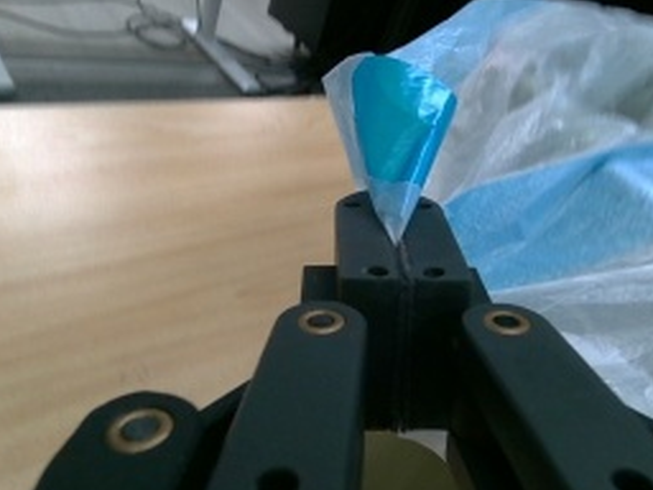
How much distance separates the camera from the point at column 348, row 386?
roughly 6.4 centimeters
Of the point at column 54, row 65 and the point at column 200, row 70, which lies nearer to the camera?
the point at column 54, row 65
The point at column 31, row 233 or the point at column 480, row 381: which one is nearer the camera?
the point at column 480, row 381
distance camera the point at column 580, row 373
roughly 6.6 centimeters
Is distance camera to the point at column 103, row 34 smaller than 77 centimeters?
no
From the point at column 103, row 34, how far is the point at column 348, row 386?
roughly 209.7 centimeters
